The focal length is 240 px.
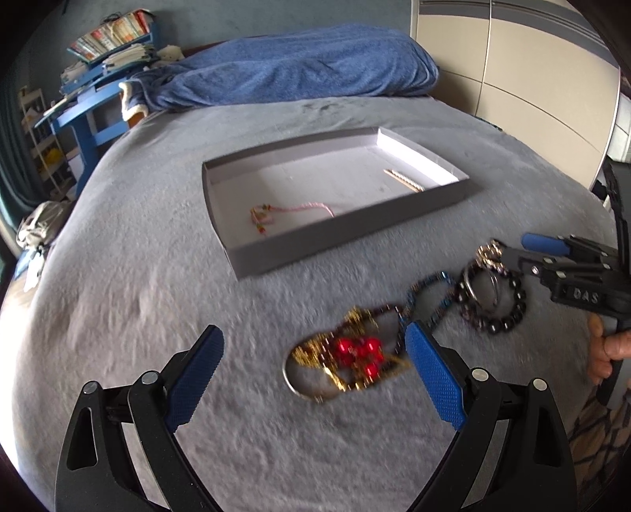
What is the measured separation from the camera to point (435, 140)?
44.1cm

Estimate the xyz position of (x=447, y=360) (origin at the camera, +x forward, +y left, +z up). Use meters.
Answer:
(0.075, -0.049, -0.037)

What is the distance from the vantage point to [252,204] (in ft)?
0.860

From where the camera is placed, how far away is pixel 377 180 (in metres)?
0.296

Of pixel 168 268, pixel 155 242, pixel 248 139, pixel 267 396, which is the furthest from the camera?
pixel 248 139

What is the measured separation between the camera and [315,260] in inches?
8.09

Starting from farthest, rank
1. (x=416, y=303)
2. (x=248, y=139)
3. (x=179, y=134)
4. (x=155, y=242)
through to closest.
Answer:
(x=179, y=134) → (x=248, y=139) → (x=155, y=242) → (x=416, y=303)

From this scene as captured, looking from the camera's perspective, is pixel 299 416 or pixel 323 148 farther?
pixel 323 148

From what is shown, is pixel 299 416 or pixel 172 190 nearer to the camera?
pixel 299 416

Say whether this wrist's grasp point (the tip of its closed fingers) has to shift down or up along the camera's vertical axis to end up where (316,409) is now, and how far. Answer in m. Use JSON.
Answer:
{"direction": "down", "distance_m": 0.054}

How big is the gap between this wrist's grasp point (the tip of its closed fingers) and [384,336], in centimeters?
5.8

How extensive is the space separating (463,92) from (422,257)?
1.704 metres

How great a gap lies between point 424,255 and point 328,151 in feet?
0.753

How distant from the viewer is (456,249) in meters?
0.214

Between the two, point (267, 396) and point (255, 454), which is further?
point (267, 396)

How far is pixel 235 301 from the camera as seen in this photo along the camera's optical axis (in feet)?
0.587

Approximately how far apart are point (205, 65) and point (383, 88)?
836 mm

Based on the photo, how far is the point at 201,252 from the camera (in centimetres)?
21.6

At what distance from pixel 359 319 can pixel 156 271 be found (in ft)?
0.623

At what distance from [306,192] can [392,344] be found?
194 millimetres

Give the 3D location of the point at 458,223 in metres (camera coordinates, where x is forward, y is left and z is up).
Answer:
(0.241, -0.163, 0.042)

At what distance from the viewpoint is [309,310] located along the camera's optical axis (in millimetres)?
173

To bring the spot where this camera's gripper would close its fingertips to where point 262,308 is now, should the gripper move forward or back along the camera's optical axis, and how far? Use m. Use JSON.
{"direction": "forward", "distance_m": 0.044}

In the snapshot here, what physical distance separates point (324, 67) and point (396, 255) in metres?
0.969

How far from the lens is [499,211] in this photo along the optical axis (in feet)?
0.866

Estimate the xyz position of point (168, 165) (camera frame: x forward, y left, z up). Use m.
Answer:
(0.368, 0.275, 0.178)

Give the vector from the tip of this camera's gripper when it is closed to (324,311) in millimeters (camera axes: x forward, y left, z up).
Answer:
(42, -6, -2)
